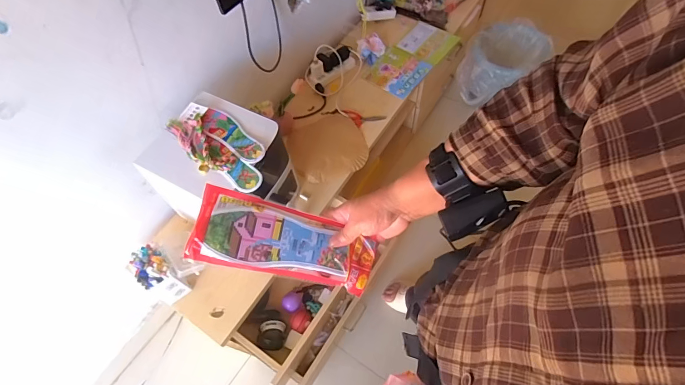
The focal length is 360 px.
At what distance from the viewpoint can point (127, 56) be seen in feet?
2.521

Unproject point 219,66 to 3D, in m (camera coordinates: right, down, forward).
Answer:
(-0.333, -0.340, 0.968)

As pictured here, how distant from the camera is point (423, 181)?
404mm

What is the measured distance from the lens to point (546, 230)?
220mm

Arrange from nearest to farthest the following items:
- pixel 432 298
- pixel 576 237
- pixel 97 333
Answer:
pixel 576 237 < pixel 432 298 < pixel 97 333

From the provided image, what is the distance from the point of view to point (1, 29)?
57.2cm

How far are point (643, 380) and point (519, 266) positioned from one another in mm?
83

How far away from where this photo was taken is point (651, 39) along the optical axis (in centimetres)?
21.3

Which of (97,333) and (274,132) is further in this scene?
(97,333)

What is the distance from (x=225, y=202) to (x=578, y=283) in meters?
0.367

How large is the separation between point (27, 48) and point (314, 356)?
0.979 meters

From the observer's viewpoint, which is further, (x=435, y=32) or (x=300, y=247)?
(x=435, y=32)

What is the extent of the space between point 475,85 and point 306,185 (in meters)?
0.911

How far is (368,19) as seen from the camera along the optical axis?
4.425 ft

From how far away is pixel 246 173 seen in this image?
74.5 centimetres

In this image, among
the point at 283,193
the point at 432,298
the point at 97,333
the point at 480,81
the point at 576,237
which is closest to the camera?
the point at 576,237

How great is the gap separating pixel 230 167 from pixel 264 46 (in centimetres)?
53.8

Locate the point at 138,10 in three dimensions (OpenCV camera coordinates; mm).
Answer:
(-420, -374, 740)

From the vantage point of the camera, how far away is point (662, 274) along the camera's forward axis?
16.3cm

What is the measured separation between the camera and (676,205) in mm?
162

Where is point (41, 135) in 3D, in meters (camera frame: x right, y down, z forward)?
(-0.587, -0.111, 0.703)

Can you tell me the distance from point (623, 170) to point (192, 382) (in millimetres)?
1436
